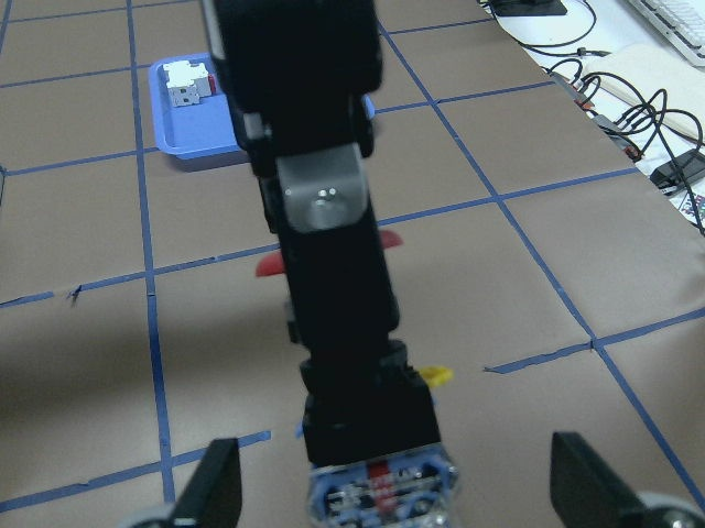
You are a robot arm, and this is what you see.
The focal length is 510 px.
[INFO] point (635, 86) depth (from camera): 96 cm
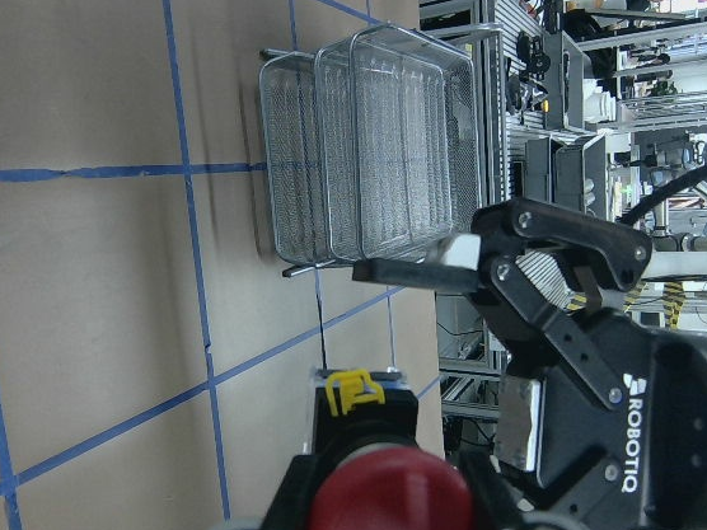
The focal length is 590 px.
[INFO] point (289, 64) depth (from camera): 75 cm
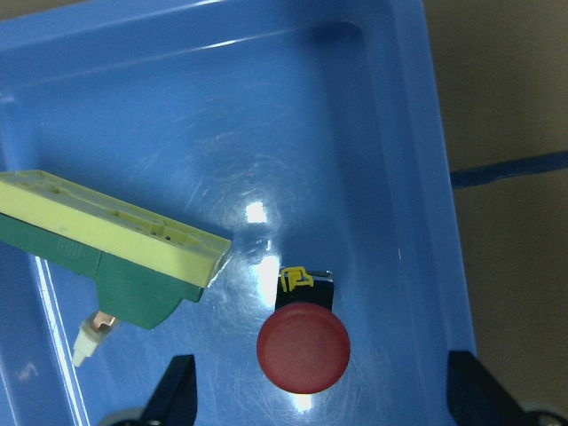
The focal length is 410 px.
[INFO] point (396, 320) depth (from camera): 24 cm
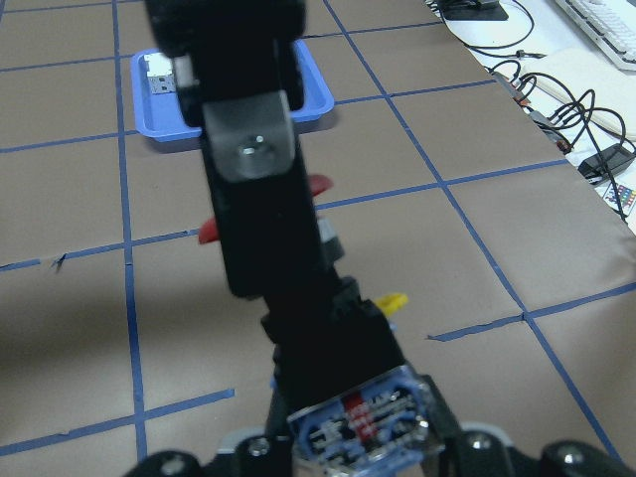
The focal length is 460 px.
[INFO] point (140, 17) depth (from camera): 101 cm
